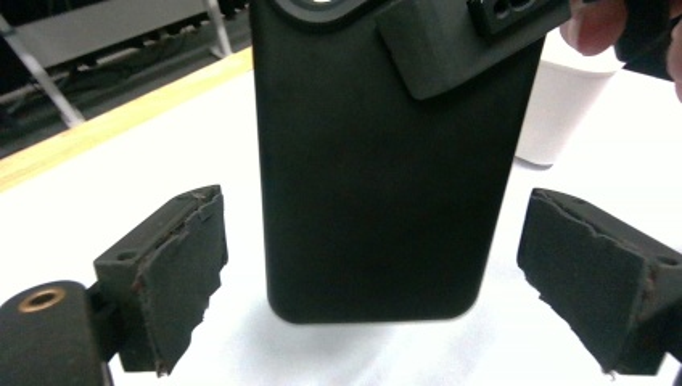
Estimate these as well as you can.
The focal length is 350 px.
[request] 5 cm — is pixel (483,176) closer than that to the camera?
[reply] No
[request] In this picture, how far from the camera is pixel (594,42), in cm?
[reply] 11.8
[request] For pixel (547,370) and pixel (419,198), which is farther from the camera?
[reply] pixel (547,370)
[request] what is distance between pixel (433,251) and pixel (279,290)
(Unit: cm)
[reply] 5.3
